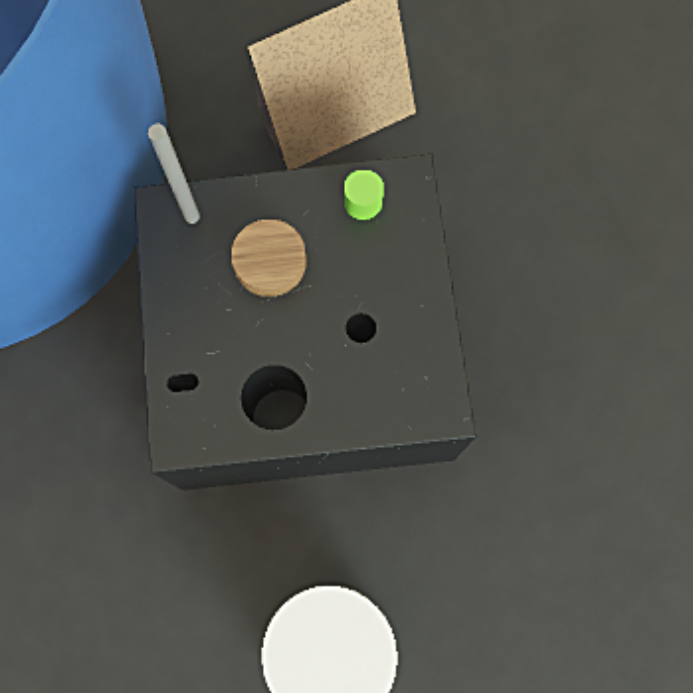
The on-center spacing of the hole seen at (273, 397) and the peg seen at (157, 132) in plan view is 3.0 in.
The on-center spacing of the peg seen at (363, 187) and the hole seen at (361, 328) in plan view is 1.9 in.
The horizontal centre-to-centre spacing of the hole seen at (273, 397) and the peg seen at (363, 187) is 3.1 in.
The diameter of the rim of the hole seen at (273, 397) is 0.9 in.
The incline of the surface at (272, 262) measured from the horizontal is 0 deg.
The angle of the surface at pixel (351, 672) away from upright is 90 deg.
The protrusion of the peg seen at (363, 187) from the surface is 0.5 in.
